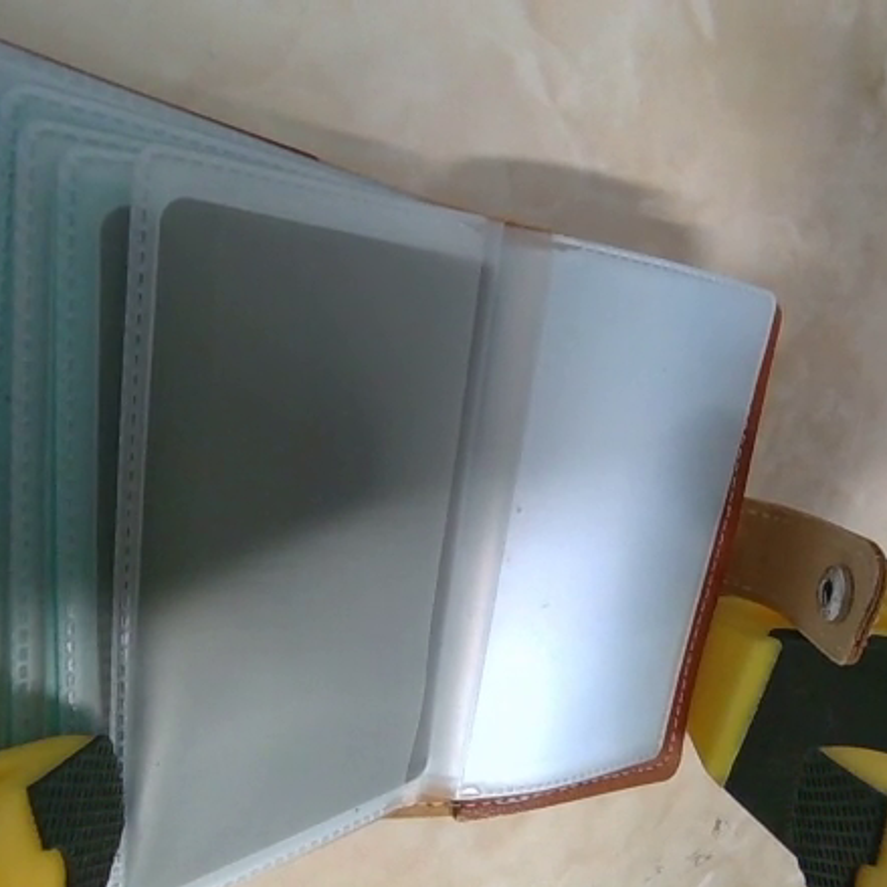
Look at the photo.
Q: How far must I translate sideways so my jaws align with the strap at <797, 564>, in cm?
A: right by 6.7 cm
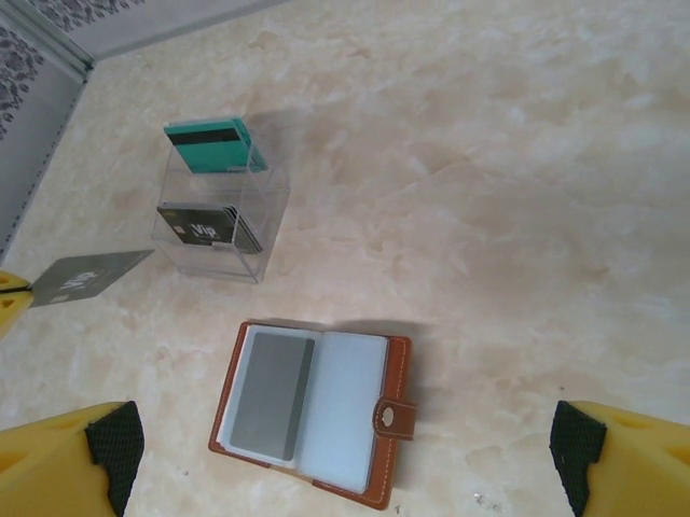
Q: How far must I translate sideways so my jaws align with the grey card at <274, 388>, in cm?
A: left by 5.2 cm
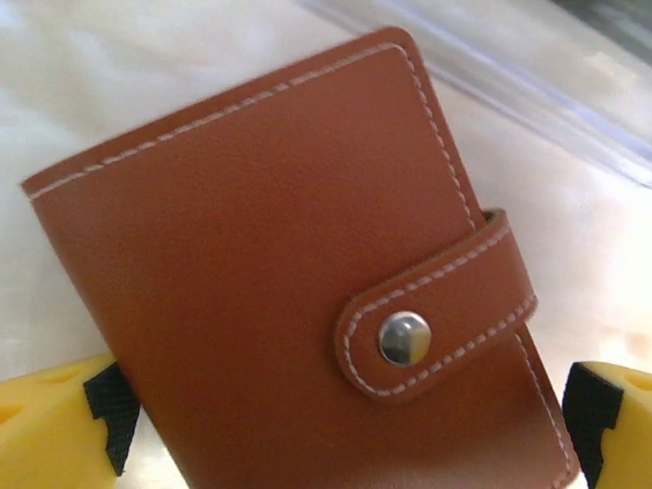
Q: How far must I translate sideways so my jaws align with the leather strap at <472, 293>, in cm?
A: right by 2.0 cm
